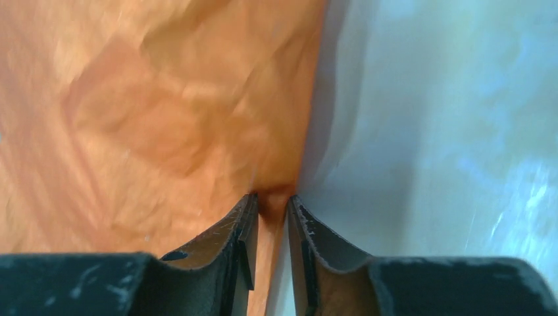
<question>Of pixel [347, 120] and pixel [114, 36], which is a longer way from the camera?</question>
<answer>The farther one is pixel [114, 36].</answer>
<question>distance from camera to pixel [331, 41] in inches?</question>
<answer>About 5.2 inches.</answer>
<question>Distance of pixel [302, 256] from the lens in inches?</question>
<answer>That's 2.8 inches.</answer>
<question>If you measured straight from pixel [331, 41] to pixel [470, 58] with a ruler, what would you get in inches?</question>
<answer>Looks like 2.2 inches.</answer>
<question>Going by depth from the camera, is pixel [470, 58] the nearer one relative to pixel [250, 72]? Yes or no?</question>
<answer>yes</answer>
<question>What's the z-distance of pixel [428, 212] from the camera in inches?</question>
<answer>4.7 inches.</answer>
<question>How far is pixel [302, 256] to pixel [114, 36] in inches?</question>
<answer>I'd say 6.3 inches.</answer>
